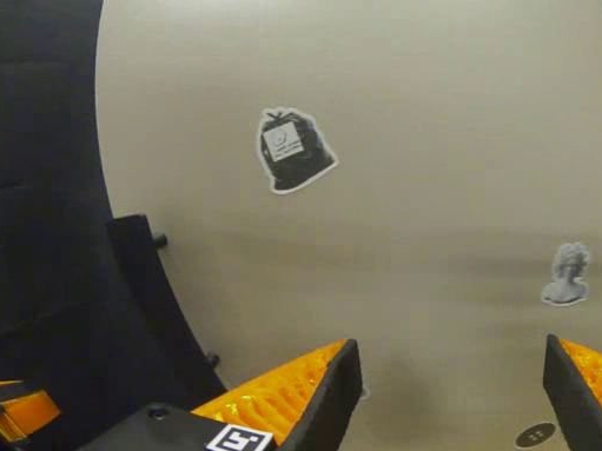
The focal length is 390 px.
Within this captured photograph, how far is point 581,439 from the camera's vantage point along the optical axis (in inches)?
3.02

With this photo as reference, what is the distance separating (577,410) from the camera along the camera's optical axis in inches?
3.36

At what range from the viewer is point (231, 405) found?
112 mm

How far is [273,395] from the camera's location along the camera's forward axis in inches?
4.72

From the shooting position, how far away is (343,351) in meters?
0.152

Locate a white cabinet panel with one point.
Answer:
(402,108)

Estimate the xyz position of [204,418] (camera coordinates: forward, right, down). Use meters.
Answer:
(0.096, -0.035, 0.063)

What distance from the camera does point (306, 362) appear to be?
14.5cm

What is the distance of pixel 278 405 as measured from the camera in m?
0.113

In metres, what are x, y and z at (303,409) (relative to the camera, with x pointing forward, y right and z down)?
(0.110, -0.005, 0.066)

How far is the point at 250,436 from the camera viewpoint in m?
0.088
